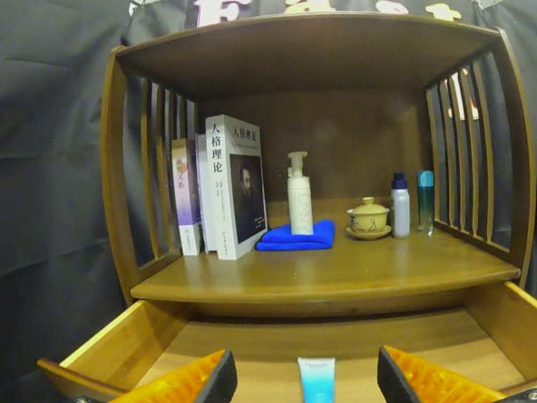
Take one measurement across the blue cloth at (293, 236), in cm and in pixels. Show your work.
Actual size ~ 13.6 cm
Edges: (260, 240), (334, 233)
Size in the image = sqrt((334 - 260)**2 + (240 - 233)**2) = 74 px
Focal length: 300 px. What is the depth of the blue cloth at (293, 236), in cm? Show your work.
Distance from the camera = focal length * actual size / size in the image = 300 * 13.6 / 74 = 55.1 cm
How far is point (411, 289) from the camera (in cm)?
32.3
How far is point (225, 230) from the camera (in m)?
0.473
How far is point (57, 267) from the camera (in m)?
0.705
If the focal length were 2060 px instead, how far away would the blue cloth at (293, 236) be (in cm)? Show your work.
Distance from the camera = focal length * actual size / size in the image = 2060 * 13.6 / 74 = 378.6 cm
